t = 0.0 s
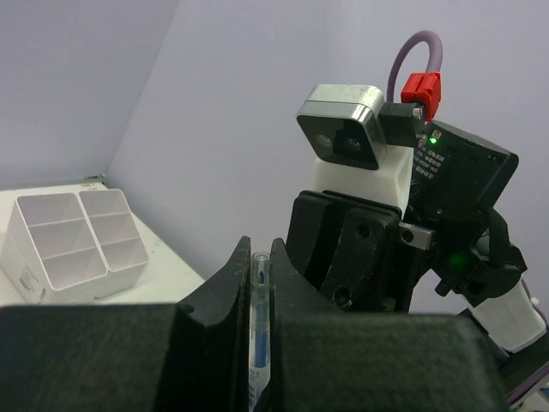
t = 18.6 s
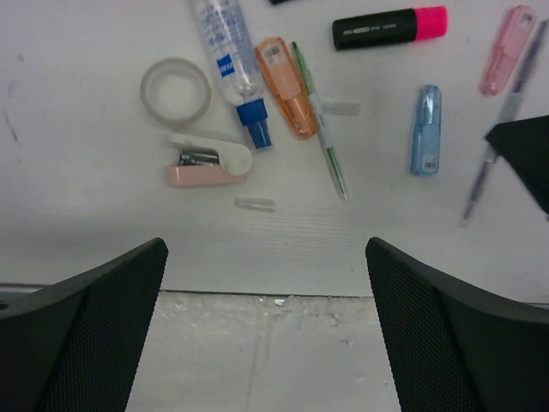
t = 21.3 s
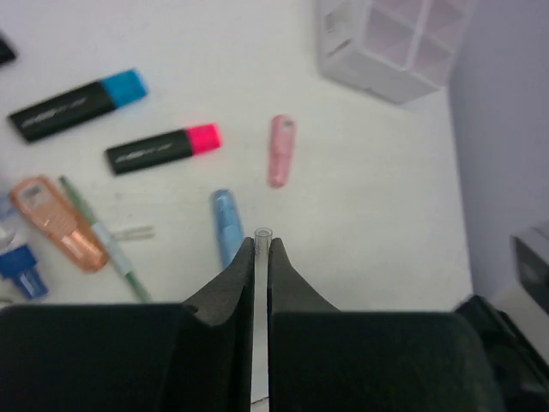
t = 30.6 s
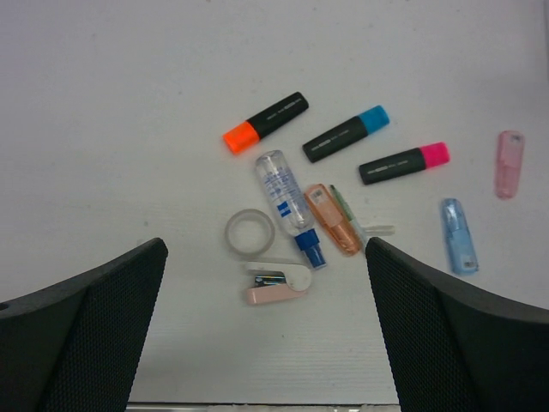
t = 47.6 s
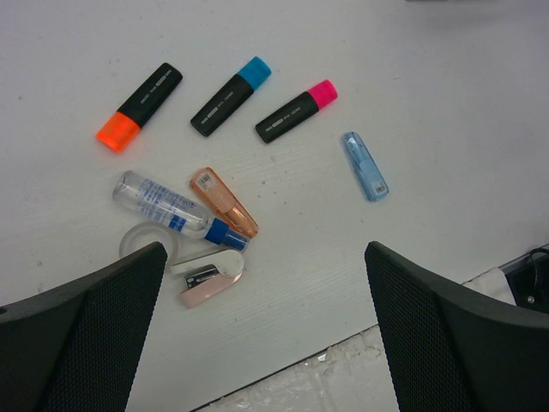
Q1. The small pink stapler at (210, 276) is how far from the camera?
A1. 12.1 inches

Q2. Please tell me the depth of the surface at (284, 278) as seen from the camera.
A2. 13.8 inches

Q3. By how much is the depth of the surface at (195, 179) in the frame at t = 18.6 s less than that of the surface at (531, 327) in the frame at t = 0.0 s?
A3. 4.1 inches

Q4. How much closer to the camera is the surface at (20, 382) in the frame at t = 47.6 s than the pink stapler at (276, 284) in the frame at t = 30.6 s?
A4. 10.1 inches

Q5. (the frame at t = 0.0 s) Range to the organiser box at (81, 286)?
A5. 21.0 inches

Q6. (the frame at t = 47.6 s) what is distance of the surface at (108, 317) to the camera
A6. 4.0 inches

